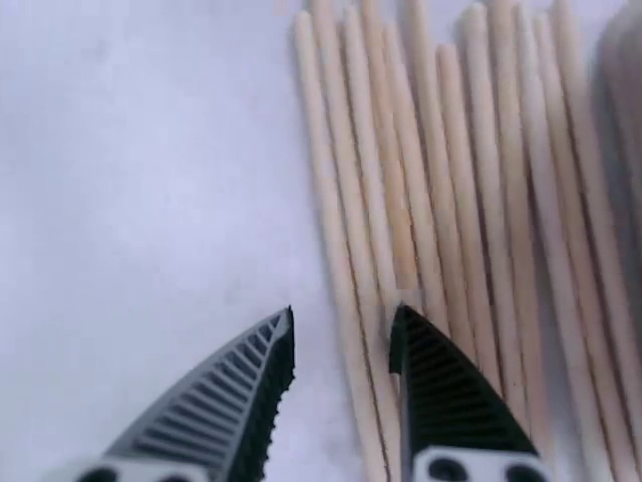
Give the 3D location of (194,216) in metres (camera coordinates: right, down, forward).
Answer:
(-0.040, -0.008, 0.140)

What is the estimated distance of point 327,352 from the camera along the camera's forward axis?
0.453ft

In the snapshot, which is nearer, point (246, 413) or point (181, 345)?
point (246, 413)

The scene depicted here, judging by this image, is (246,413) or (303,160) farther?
(303,160)

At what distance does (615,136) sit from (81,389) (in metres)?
0.177

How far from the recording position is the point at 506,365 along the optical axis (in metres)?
0.131

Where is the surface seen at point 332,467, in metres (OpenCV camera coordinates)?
(0.003, 0.070, 0.140)

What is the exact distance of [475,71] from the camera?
0.417ft

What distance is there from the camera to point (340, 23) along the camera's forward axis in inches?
5.23

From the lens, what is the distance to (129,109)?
0.461 feet

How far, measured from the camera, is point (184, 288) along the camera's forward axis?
0.142 meters

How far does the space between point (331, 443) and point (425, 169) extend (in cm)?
8.8

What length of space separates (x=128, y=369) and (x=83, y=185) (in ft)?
0.197

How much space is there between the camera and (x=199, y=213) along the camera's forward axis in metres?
0.140

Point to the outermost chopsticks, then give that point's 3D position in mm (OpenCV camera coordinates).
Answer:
[346,231], at (7, -3, 136)

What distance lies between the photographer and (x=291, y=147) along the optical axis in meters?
0.136

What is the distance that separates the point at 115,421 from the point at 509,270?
13.1cm
